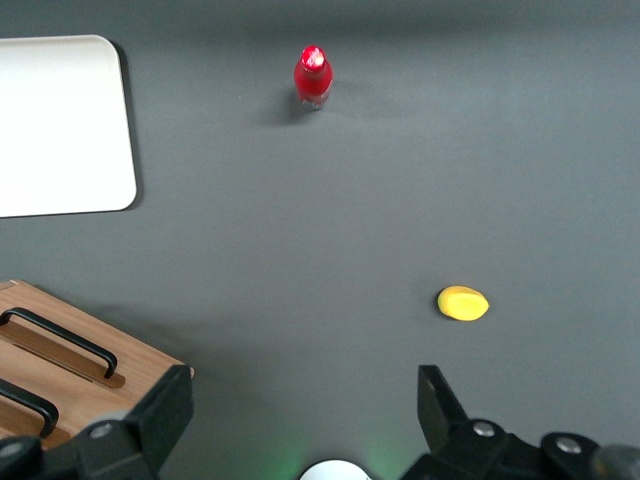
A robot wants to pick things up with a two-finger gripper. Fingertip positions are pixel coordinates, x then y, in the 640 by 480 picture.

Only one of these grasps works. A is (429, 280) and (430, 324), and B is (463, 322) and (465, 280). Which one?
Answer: B

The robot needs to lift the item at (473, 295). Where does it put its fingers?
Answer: [[457, 321], [465, 280]]

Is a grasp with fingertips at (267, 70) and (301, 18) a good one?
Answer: No

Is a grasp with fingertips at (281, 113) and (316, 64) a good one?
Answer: No

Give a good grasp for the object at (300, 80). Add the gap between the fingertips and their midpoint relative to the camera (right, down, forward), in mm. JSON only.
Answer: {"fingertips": [[288, 44], [338, 89]], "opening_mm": 80, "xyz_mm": [-14, -212, 469]}

